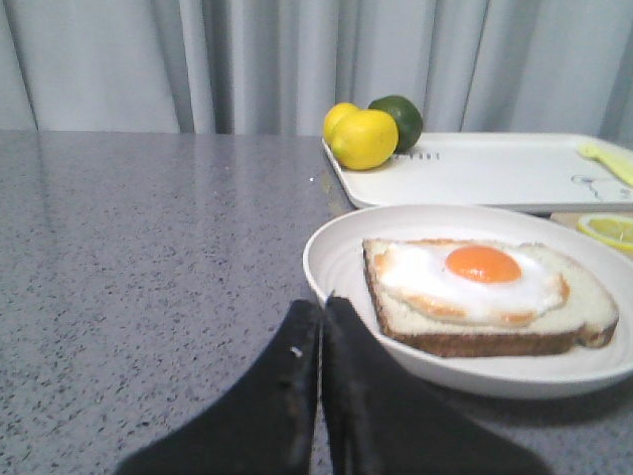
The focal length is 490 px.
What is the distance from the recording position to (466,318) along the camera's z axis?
0.249 metres

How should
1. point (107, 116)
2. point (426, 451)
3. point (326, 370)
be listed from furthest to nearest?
point (107, 116)
point (326, 370)
point (426, 451)

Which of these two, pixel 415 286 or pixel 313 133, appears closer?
pixel 415 286

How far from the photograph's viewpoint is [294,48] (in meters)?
0.675

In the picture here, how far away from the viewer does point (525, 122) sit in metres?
0.766

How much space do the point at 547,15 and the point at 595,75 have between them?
11.5cm

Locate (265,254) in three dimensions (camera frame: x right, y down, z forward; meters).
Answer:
(-0.037, 0.012, 0.354)

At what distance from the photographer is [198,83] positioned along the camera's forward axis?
67.2 cm

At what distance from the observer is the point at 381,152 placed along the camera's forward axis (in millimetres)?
524

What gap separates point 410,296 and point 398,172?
0.298 meters

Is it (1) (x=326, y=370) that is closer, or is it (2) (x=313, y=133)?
(1) (x=326, y=370)

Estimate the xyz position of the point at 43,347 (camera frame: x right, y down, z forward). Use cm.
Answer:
(-13.7, 5.5, 25.3)

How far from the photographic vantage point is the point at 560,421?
218mm

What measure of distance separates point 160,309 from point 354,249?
134 mm

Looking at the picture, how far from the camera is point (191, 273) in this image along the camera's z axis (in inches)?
12.88

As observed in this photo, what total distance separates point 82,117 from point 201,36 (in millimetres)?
202

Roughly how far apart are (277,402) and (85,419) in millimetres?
171

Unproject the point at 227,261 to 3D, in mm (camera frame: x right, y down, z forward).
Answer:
(-61, 16, 343)

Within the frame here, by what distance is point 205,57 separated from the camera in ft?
2.181

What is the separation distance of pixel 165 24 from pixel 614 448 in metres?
0.659

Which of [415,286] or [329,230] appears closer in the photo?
[415,286]

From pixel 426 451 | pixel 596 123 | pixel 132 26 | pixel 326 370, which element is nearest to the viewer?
pixel 426 451

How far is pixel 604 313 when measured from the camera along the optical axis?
26.4 cm
